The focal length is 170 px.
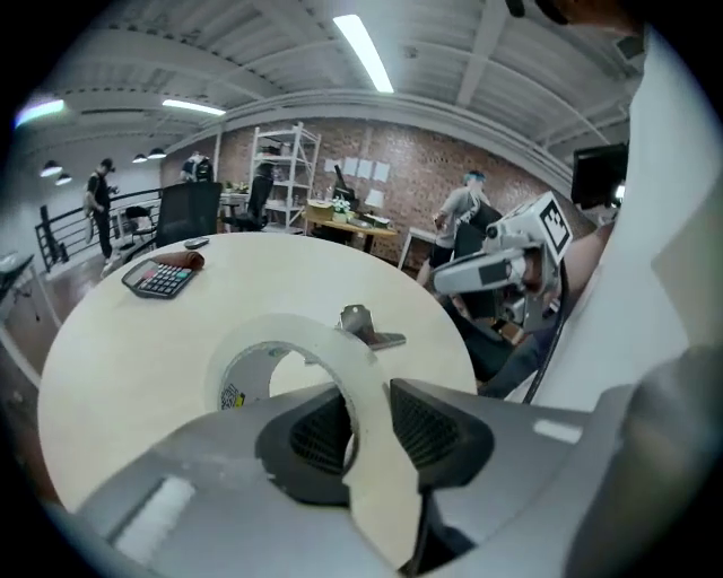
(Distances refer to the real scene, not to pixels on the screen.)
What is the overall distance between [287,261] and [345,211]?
0.992 meters

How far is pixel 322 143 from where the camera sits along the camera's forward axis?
2.306 metres

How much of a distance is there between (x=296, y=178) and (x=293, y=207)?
0.536 meters

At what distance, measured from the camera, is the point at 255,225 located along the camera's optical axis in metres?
1.883

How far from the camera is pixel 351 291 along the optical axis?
0.443m

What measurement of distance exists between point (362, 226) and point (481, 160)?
7.310ft

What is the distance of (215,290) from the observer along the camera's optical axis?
0.303 m

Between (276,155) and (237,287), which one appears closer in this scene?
(237,287)

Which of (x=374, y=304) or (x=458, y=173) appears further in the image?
(x=458, y=173)

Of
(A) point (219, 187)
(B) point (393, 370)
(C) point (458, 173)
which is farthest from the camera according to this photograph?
(C) point (458, 173)

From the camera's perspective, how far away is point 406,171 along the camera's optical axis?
2233 mm

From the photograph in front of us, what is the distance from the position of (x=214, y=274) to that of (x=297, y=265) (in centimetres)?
23.6

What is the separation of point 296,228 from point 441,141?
2759mm

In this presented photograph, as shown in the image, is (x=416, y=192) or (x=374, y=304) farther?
(x=416, y=192)

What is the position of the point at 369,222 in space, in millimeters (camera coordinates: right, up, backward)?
(40, 660, -1542)

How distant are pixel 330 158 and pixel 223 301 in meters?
3.135

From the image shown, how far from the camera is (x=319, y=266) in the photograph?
21.02 inches

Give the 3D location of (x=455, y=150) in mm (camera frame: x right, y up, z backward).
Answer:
(1303, 2062, -1875)

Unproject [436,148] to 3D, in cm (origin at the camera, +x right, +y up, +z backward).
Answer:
(103.2, 210.8, -194.2)

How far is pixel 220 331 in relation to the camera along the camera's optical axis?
22.7 cm

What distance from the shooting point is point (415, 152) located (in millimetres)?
2063

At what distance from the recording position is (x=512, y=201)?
1929 millimetres

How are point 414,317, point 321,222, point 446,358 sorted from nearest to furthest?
point 446,358 < point 414,317 < point 321,222
